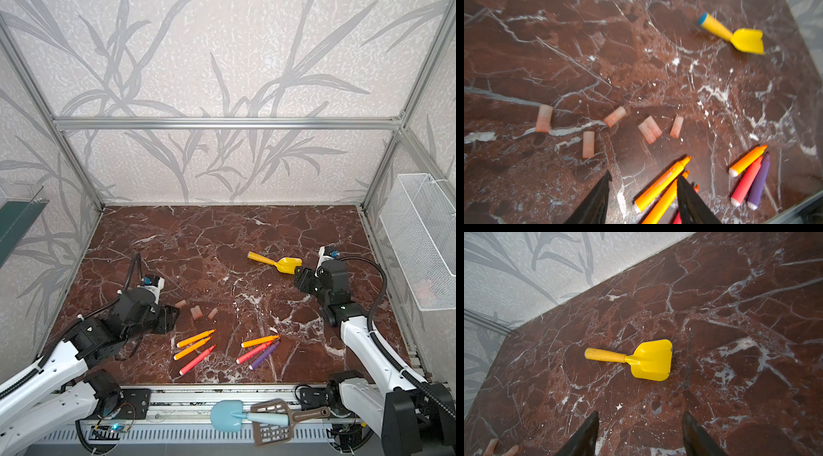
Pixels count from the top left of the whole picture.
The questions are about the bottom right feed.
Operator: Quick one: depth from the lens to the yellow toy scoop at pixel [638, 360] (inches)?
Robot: 10.1 inches
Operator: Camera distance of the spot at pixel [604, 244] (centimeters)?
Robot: 40.1 centimeters
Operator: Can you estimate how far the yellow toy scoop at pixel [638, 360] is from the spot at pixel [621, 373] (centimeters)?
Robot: 4.9 centimeters
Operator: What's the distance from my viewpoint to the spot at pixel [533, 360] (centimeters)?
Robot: 44.5 centimeters
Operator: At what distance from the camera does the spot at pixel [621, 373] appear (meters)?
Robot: 0.270 meters
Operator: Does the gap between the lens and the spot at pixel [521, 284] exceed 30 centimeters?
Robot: Yes
